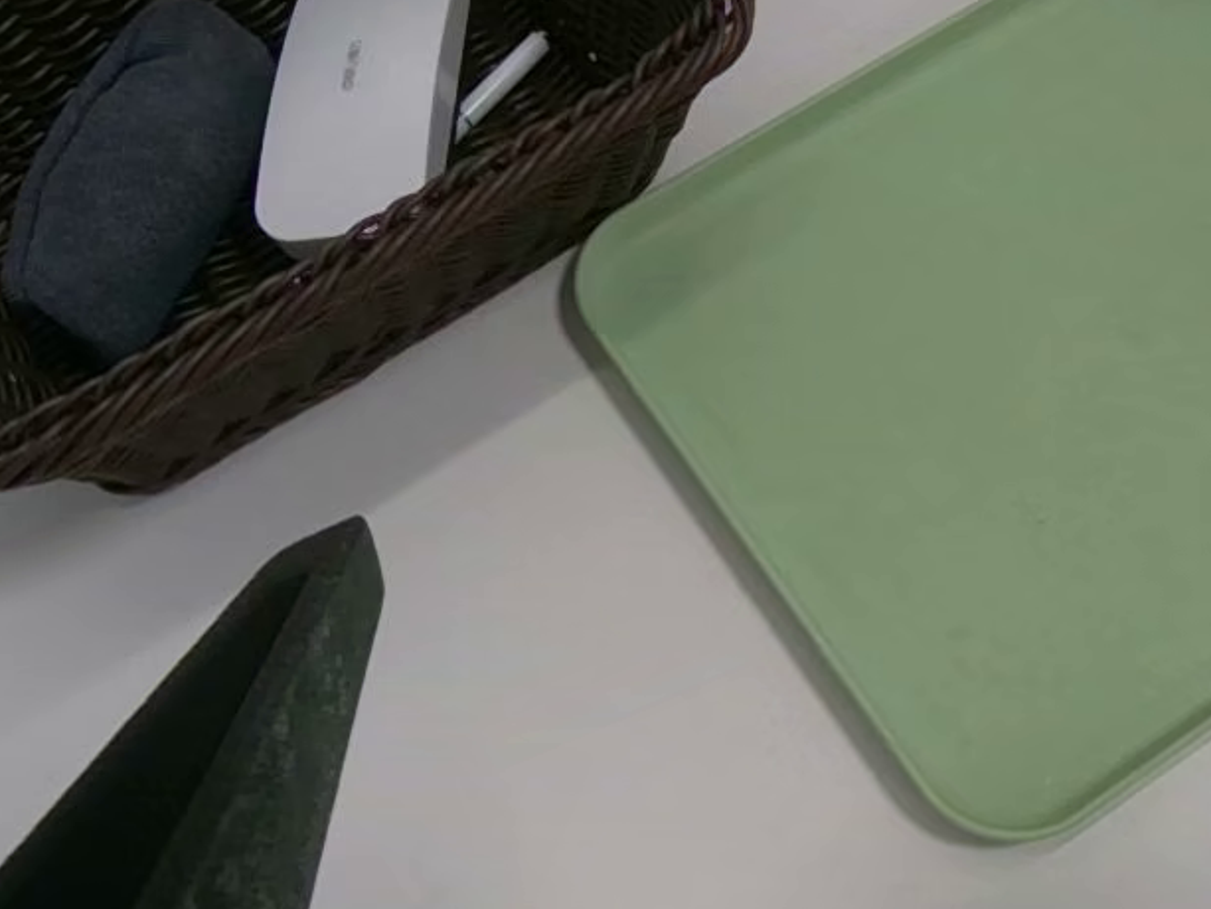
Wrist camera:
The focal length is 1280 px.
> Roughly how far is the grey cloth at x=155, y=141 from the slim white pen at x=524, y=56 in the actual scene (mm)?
135 mm
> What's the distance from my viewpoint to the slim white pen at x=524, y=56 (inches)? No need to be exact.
19 in
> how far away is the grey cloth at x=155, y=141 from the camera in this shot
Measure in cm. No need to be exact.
42 cm
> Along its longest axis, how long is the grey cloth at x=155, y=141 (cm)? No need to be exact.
12 cm
